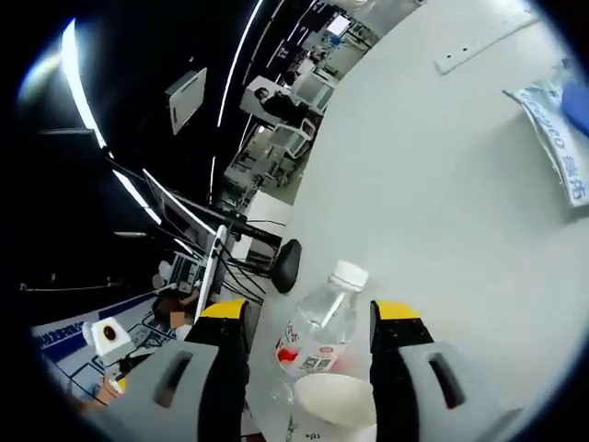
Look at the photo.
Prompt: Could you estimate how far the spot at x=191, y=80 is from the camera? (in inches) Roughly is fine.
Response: The range from the camera to the spot at x=191, y=80 is 82 inches.

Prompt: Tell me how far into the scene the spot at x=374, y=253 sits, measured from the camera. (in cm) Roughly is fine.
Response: Relative to the camera, the spot at x=374, y=253 sits at a depth of 18 centimetres.

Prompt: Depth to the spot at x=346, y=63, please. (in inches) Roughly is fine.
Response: In this image, the depth of the spot at x=346, y=63 is roughly 150 inches.

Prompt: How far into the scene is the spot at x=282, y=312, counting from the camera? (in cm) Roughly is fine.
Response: The spot at x=282, y=312 appears at a camera distance of 30 centimetres.

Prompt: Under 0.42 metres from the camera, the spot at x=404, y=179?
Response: Yes.

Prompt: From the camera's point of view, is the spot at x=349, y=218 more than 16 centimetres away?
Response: Yes.

